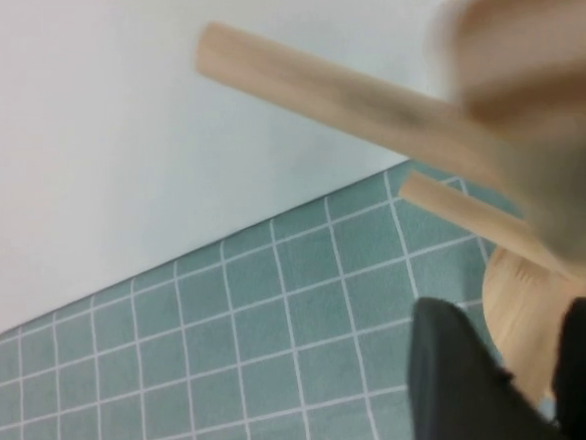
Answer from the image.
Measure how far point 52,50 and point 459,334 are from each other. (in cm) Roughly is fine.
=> Looks like 24 cm.
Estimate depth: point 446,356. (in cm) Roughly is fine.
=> 9 cm.
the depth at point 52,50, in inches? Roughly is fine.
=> 11 in from the camera.
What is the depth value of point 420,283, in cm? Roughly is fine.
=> Roughly 40 cm.
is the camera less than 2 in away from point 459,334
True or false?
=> False
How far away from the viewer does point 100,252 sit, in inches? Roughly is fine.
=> Roughly 19 in.
